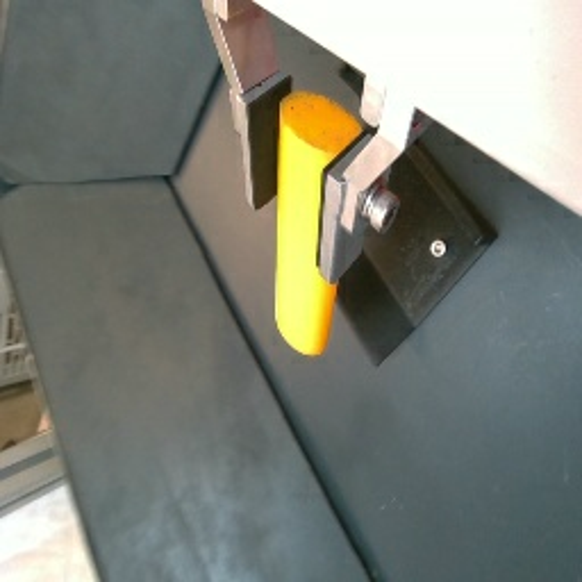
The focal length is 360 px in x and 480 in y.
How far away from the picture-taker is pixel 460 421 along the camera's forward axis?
27.2cm

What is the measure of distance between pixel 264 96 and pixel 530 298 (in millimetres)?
216

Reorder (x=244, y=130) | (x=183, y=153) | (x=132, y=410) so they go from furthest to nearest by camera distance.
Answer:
(x=183, y=153)
(x=132, y=410)
(x=244, y=130)

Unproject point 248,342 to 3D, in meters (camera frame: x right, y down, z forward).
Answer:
(-0.040, 0.043, 0.397)

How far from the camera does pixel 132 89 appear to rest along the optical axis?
399 millimetres

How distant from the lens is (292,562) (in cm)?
32.2

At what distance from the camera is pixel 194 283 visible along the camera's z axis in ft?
1.339

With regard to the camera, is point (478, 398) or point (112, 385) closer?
point (478, 398)

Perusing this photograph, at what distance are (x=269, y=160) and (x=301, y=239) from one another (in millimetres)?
27

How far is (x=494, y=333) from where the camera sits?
25.5cm

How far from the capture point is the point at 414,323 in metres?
0.281

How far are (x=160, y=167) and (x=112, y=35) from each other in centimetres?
11.4

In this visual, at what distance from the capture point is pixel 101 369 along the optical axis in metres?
0.380

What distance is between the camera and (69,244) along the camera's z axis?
0.428m

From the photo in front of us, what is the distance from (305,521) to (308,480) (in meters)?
0.027

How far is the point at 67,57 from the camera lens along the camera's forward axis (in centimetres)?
38.7

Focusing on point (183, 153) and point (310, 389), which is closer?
point (310, 389)

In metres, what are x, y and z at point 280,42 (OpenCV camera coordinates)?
(-0.004, -0.182, 0.343)

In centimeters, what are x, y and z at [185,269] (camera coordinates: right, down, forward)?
(-11.6, -1.9, 41.4)

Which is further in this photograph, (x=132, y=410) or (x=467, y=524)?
(x=132, y=410)

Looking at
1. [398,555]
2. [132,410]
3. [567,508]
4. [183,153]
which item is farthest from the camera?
[183,153]

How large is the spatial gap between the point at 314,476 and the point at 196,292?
196 millimetres

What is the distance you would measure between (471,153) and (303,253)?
0.578ft
